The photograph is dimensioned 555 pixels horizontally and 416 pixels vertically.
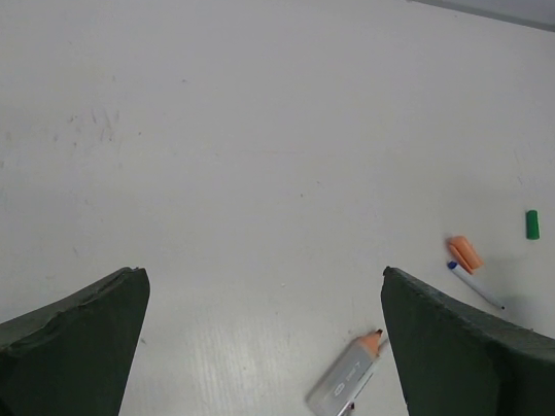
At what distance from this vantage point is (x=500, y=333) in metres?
0.086

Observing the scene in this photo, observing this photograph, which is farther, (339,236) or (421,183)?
(421,183)

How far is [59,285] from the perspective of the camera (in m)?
0.308

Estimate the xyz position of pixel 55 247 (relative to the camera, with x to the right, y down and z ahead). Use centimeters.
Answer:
(-18.0, 3.2, 31.6)

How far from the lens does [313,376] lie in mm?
362

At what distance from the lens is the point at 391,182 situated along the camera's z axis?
1.567ft

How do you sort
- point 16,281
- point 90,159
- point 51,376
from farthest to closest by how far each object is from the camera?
point 90,159 → point 16,281 → point 51,376

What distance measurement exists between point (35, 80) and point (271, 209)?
0.245 meters

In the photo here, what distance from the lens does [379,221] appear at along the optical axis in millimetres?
451

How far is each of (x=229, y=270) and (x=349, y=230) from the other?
14.1 cm

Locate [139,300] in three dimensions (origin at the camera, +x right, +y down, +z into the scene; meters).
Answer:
(-0.049, 0.033, 0.139)

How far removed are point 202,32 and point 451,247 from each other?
371 millimetres

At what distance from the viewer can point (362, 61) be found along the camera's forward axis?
52.9 cm

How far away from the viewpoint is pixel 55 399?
0.083 m

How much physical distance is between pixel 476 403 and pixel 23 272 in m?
0.324

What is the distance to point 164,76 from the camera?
16.11 inches

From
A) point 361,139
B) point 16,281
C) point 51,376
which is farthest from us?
point 361,139

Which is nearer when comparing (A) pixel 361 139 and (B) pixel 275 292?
(B) pixel 275 292

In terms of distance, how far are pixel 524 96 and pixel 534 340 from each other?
26.84 inches

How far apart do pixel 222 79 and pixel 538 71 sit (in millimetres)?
551

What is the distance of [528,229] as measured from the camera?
0.540m

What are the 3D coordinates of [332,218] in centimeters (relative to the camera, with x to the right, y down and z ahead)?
(5.7, 1.2, 42.8)

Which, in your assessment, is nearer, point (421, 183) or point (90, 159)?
point (90, 159)
